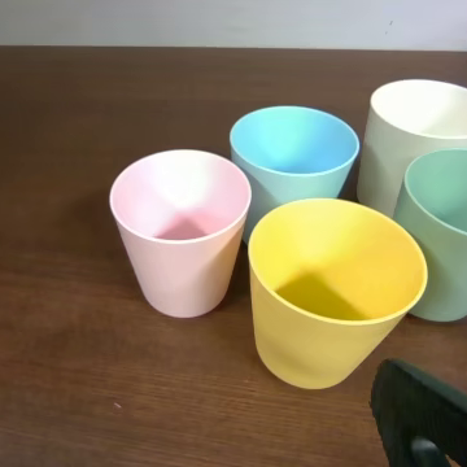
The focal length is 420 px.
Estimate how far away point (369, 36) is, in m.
0.534
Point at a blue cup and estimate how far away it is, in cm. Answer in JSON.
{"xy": [295, 143], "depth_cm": 29.3}
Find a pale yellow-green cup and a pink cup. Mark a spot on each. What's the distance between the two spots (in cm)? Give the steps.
Pale yellow-green cup: at (337, 261), depth ≈ 23.2 cm
Pink cup: at (179, 199), depth ≈ 26.9 cm
Difference across the image ≈ 9.5 cm
Depth difference = 26.9 - 23.2 = 3.7 cm
Distance = √(difference across the image² + depth difference²) = √(9.5² + 3.7²) = 10.2 cm
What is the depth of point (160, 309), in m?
0.269
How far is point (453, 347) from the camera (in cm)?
24.4
